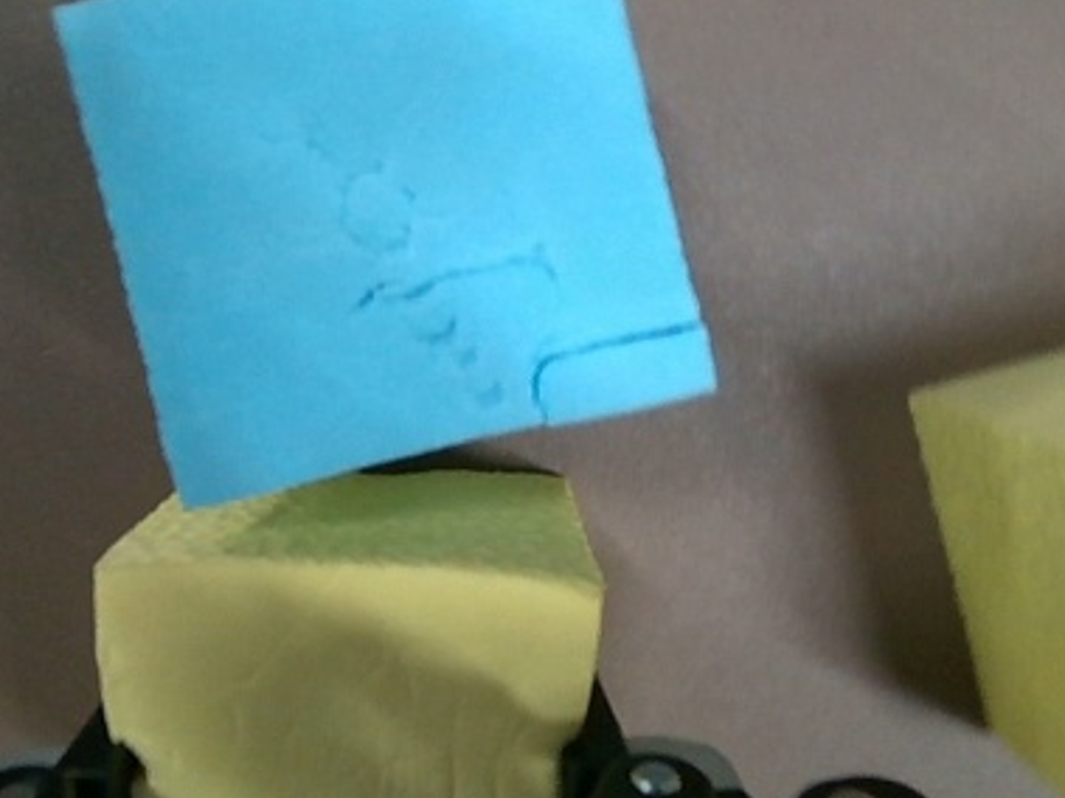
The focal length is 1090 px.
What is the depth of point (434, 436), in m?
0.120
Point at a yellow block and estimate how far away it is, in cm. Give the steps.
Pixel: (347, 667)
Opposite edges: (105, 710), (583, 710)
Size in the image = 583 - 105 = 478 px
Physical size ~ 5.3 cm
Distance from the camera = focal length * physical size / size in the image = 1090 * 5.3 / 478 = 12.1 cm
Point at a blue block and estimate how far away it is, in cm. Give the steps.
Pixel: (377, 161)
Opposite edges: (121, 258), (650, 126)
Size in the image = sqrt((650 - 121)**2 + (258 - 126)**2) = 545 px
Physical size ~ 6.0 cm
Distance from the camera = focal length * physical size / size in the image = 1090 * 6.0 / 545 = 12.0 cm
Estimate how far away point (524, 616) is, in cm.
11.9
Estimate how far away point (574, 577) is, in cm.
12.0
